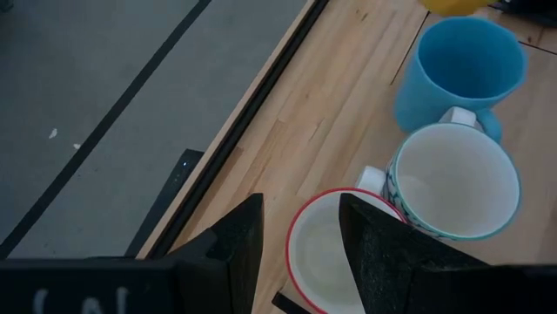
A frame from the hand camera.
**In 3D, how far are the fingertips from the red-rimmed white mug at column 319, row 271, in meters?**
0.097 metres, roughly.

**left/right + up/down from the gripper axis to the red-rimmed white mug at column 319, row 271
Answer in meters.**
It's 0.016 metres right and 0.079 metres down.

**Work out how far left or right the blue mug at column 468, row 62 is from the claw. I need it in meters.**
Probably 0.172 metres right.

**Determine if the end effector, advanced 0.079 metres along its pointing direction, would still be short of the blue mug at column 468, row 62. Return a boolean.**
True

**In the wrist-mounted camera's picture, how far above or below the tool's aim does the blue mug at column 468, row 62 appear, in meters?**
Just 0.052 metres up.

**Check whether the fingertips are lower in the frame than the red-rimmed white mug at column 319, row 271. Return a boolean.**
False.

